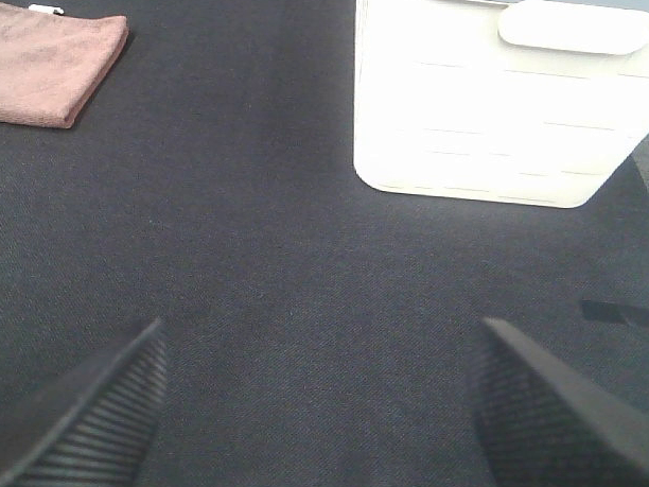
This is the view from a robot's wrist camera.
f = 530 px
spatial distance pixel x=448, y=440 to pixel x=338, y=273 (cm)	13.7
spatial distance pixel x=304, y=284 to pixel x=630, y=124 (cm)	25.3
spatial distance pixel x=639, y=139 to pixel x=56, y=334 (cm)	42.4
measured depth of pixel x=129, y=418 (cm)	9.9
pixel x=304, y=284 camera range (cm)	39.8
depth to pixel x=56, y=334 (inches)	14.1
